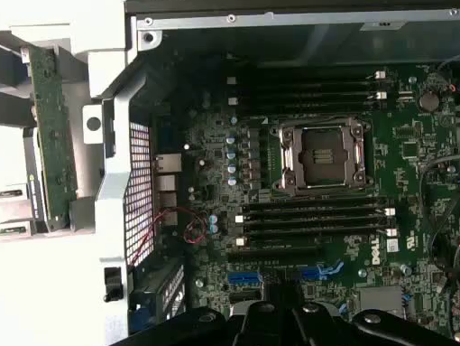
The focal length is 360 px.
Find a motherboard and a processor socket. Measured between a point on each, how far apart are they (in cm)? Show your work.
Motherboard: pixel (303, 159), depth ≈ 36.4 cm
Processor socket: pixel (323, 153), depth ≈ 36.4 cm
Offset across the image ≈ 2.1 cm
Depth offset = 36.4 - 36.4 = 0.0 cm
Distance = √(offset across the image² + depth offset²) = √(2.1² + 0.0²) = 2.1 cm
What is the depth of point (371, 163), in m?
0.368
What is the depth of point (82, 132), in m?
0.372
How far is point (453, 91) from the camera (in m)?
0.370
